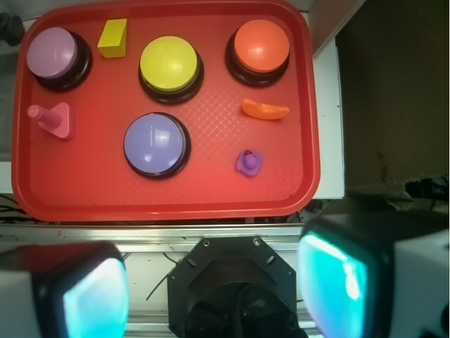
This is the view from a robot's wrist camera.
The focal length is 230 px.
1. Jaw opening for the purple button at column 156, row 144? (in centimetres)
Approx. 8.1 centimetres
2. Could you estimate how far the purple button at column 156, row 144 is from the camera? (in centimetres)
Approx. 28.3 centimetres
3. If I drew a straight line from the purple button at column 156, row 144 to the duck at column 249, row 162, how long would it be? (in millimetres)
Approx. 116 millimetres
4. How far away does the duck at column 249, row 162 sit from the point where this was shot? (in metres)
Approx. 0.286 metres
